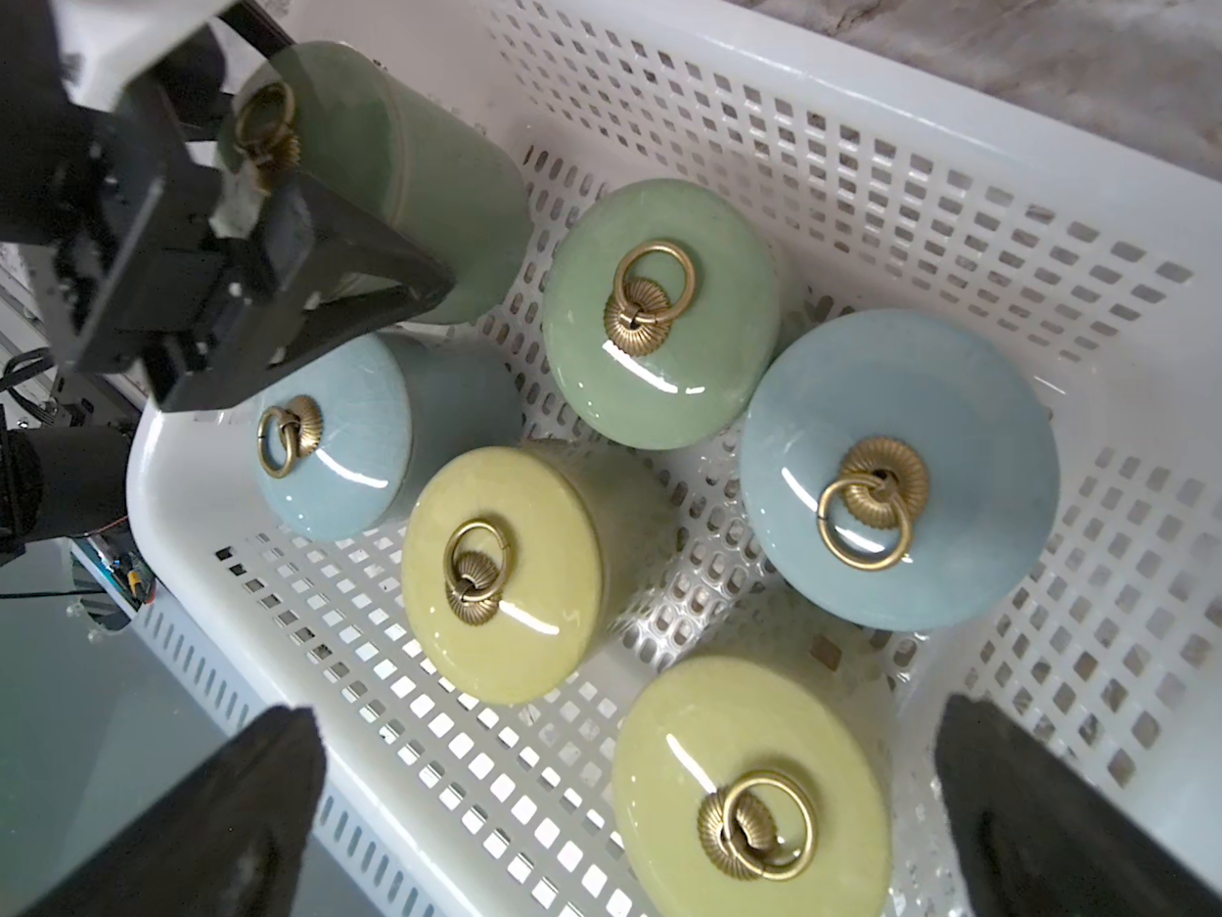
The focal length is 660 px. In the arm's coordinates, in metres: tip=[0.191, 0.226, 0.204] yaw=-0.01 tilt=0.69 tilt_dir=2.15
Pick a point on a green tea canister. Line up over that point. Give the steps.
Green tea canister: at (410, 175)
Spot straight below the gripper: (781, 588)
Offset right in the picture: about -0.097 m
Offset up in the picture: about 0.110 m
Picture right, in the arm's axes = (cos(yaw), sin(yaw)) = (cos(-0.01), sin(-0.01)) = (1.000, -0.010)
Picture up, in the arm's axes = (-sin(yaw), cos(yaw)) = (0.010, 1.000)
Move = offset right * picture right + offset up * picture up = -0.097 * (1.000, -0.010) + 0.110 * (0.010, 1.000) = (-0.096, 0.111) m
New position = tip + move = (0.191, 0.226) + (-0.096, 0.111) = (0.095, 0.337) m
Length of the move = sqrt((-0.096)^2 + 0.111^2) = 0.147 m
Already lined up (within 0.02 m)? 0.147 >= 0.02, so no
